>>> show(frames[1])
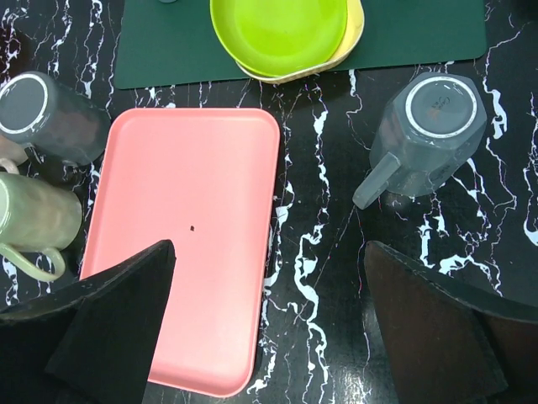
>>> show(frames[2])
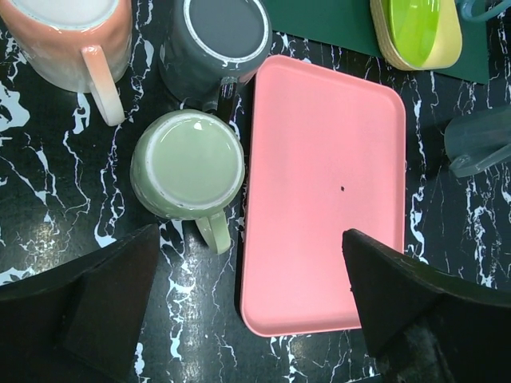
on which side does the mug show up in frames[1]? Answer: Left
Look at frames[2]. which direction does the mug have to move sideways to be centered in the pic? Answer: Right
